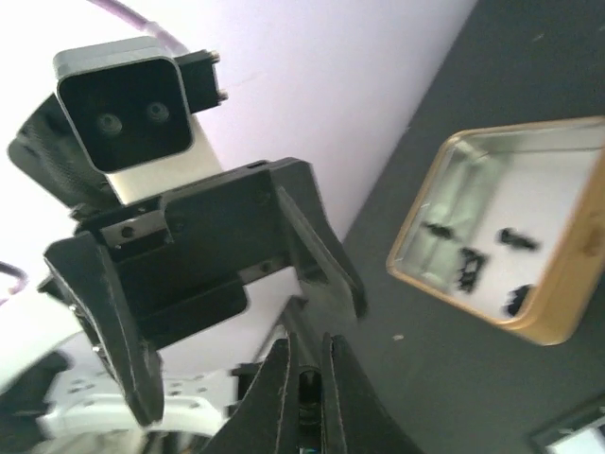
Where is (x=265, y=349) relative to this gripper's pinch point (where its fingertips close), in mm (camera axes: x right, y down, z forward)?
(-72, 217, 668)

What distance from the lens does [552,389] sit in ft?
0.937

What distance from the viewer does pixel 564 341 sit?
0.957ft

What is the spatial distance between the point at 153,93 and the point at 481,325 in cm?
35.5

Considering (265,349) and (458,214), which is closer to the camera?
(458,214)

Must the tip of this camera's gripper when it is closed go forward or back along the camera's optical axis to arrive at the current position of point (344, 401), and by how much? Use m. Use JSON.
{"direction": "back", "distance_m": 0.034}

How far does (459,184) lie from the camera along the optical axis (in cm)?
44.8

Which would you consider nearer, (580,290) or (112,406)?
(580,290)

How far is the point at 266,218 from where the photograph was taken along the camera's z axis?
7.13 inches

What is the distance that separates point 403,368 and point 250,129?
45.6 cm

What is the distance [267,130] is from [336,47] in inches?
7.41

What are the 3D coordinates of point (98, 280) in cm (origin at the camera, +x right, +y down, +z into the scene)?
(-6.9, 1.8, 12.7)

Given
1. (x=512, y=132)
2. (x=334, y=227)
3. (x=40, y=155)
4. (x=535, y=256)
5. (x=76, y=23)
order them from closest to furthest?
(x=40, y=155) < (x=535, y=256) < (x=512, y=132) < (x=76, y=23) < (x=334, y=227)

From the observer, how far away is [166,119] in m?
0.151

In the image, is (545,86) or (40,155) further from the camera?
(545,86)

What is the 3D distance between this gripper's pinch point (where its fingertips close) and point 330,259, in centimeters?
4.1

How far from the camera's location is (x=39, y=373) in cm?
39.3

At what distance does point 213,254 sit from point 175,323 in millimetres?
38

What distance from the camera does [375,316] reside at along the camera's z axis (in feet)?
1.669

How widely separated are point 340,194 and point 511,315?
45.0cm

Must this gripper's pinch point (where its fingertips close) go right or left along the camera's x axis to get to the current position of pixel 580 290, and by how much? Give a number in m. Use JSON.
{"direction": "right", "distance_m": 0.214}

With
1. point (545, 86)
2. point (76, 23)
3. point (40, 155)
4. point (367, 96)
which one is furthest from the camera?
point (367, 96)

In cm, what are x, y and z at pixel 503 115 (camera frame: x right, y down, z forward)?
(25.2, -13.8, 45.2)

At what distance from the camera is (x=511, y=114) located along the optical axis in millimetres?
440

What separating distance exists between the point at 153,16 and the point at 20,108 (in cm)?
24.2

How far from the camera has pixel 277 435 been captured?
0.054 meters

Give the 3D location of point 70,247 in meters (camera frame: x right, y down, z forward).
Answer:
(-0.086, 0.007, 0.138)
